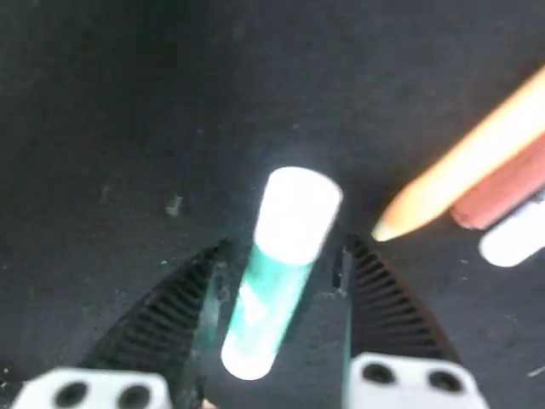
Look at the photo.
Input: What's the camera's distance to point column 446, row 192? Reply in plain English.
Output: The camera depth at point column 446, row 192 is 0.108 m.
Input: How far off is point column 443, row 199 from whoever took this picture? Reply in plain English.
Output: Point column 443, row 199 lies at roughly 0.109 m from the camera.
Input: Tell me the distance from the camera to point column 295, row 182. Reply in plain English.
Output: The distance from the camera to point column 295, row 182 is 0.113 m.
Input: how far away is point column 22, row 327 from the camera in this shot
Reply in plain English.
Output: Point column 22, row 327 appears at a camera distance of 0.163 m.
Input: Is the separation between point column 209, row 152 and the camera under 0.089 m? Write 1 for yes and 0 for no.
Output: 0
